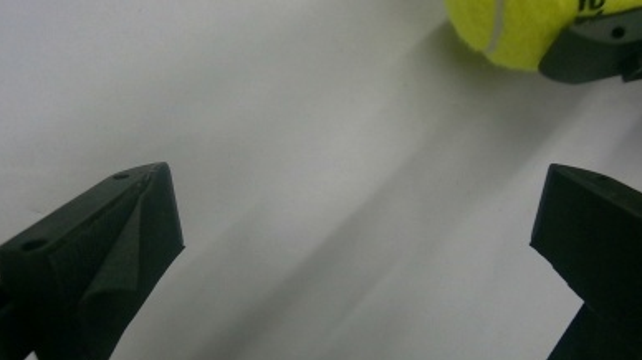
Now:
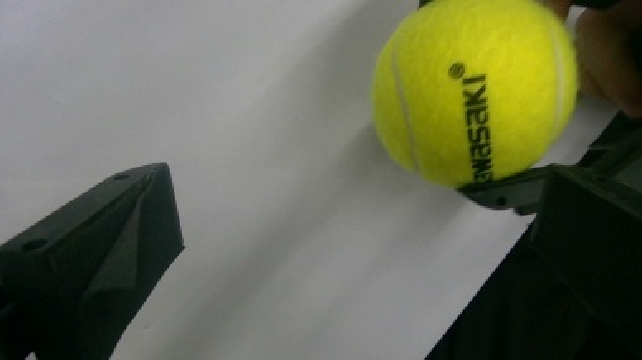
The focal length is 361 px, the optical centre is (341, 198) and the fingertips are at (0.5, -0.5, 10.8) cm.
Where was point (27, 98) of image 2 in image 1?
[26, 73]
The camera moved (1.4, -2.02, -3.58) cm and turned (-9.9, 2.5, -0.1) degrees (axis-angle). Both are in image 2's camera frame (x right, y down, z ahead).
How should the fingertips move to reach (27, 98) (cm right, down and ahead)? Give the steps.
Same point in image 1: (26, 73)
Lens distortion: small
Corrected for the turn = (26, 73) rotated by (9.9, -2.5, 0.1) degrees = (-31, -10)
Shift in y = -10 - 98 = -108 px
Pixels from centre = -10 - 198 = -208 px
Depth = (focal length × move down - pixels from centre × move ahead) / shift = (361 × (-2.02) - (-208) × (-3.58)) / (-108) = (-729.22 - 744.64) / (-108) = -1473.86 / (-108) = 13.6 cm
Right of the camera ≈ -12.0 cm
Down from the camera ≈ -3.8 cm
From the fingertips = (right, down, depth) - fingertips = (-12.0, -3.8, 13.6) - (0.5, -0.5, 10.8) = (-12.5, -3.3, 2.8) cm
Between the fingers? no
